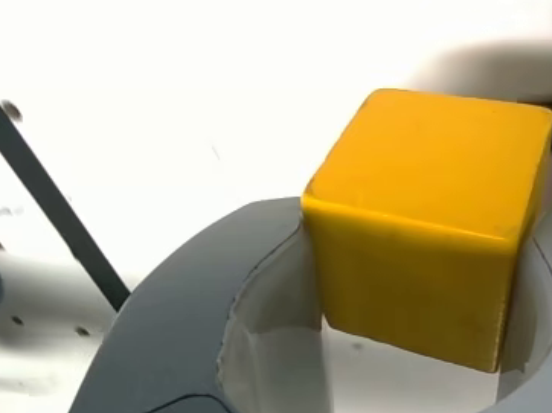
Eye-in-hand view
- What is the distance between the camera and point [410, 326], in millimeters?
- 111 millimeters
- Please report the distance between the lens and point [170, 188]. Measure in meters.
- 0.255 meters
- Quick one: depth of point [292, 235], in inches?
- 4.1 inches
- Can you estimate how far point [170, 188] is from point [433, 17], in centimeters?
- 13.0 centimeters
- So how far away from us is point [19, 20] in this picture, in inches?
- 9.1 inches
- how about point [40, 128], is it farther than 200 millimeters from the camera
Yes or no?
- Yes
